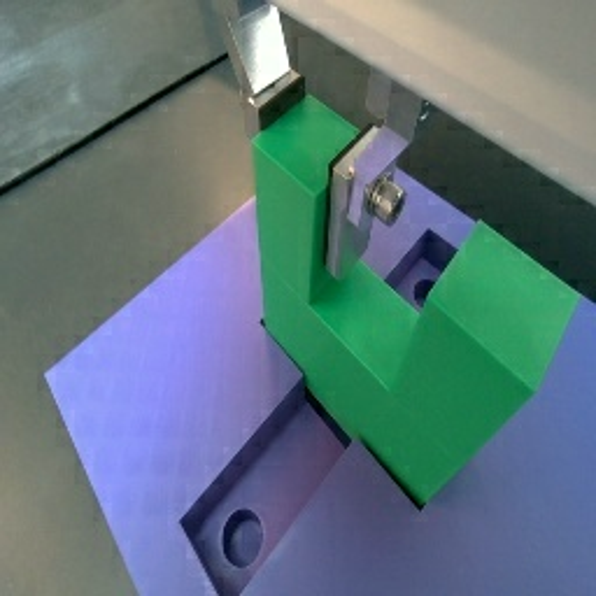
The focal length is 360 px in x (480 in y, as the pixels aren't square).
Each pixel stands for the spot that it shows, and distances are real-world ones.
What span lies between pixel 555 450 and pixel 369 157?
13.2 centimetres

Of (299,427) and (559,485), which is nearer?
(559,485)

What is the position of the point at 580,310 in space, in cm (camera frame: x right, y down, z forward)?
(15.3, 0.5, 19.0)

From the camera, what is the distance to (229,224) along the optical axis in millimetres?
236

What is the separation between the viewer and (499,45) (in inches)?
2.37

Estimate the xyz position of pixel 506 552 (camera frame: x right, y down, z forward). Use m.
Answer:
(0.084, 0.075, 0.141)

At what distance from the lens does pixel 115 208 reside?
1.087ft

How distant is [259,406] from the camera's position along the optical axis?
17.6 cm

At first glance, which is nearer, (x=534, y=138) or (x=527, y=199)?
(x=534, y=138)

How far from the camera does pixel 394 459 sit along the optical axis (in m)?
0.154

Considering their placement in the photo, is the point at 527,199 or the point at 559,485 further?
the point at 527,199

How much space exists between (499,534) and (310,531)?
0.247ft

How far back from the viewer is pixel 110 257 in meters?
0.303

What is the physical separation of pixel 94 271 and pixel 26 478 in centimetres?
12.6

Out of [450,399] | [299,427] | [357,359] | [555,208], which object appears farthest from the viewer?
[555,208]

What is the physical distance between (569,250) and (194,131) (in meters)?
0.345

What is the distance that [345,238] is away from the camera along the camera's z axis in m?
0.129

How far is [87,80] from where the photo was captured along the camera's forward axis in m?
0.381

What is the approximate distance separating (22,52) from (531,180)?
48.3 cm

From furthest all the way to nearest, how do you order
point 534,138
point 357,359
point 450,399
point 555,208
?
point 555,208
point 357,359
point 450,399
point 534,138

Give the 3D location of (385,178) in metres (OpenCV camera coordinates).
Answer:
(0.029, -0.028, 0.112)

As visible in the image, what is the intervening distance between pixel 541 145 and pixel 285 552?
136mm

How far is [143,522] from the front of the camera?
15.4 cm
